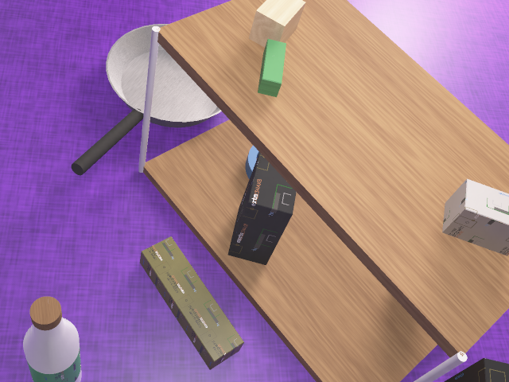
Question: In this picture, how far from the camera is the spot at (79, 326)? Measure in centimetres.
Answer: 82.7

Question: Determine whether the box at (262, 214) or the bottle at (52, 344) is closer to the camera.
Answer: bottle

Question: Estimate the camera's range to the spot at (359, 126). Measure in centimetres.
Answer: 72.5

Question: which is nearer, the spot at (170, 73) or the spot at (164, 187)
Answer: spot at (164, 187)

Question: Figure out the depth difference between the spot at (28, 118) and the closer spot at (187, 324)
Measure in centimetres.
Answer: 16.8

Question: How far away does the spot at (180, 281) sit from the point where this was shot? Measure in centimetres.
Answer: 85.5

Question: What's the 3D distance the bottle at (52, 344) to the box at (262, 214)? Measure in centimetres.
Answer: 31.6

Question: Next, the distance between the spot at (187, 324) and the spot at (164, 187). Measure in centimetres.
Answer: 23.8

